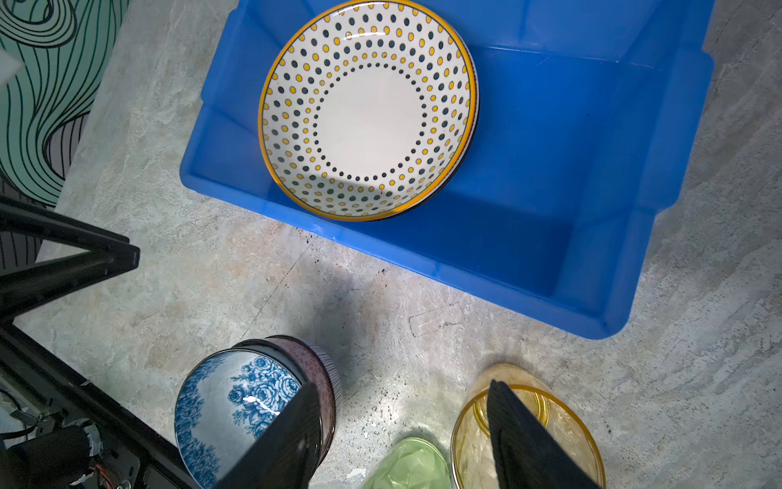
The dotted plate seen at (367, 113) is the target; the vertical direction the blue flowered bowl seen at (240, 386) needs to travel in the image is up.
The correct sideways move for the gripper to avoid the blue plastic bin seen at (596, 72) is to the left.
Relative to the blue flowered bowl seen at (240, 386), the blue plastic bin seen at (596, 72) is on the right in the image.
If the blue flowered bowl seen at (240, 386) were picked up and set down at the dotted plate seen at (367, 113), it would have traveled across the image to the right.
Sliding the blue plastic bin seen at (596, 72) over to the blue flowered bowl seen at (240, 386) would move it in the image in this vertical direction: down.
